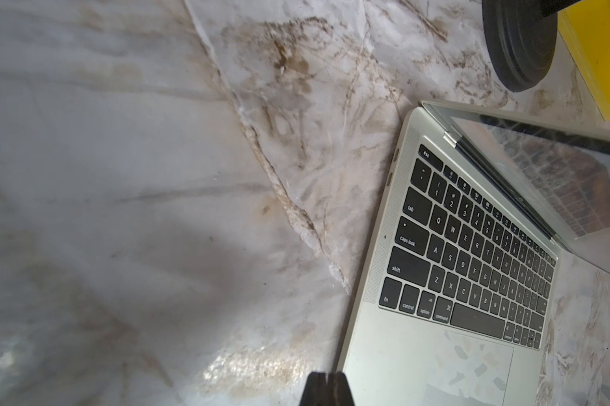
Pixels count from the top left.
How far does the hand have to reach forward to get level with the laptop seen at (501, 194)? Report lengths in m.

0.158 m

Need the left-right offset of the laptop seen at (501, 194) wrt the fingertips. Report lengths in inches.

5.9 in to the right

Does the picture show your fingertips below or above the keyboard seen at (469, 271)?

below

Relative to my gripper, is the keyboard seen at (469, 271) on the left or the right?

right

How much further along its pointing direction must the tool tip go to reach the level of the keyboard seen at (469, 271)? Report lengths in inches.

4.6 in

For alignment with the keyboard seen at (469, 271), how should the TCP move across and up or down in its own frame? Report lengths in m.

0.113 m to the right; 0.032 m down

